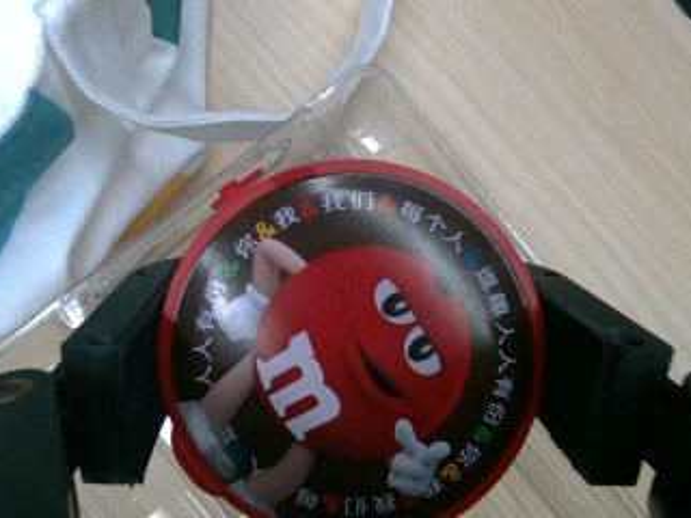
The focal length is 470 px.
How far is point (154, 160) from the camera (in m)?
0.186
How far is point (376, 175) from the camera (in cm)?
7.6
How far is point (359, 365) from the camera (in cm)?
7.5
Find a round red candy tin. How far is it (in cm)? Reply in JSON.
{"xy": [353, 348], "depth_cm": 7.5}
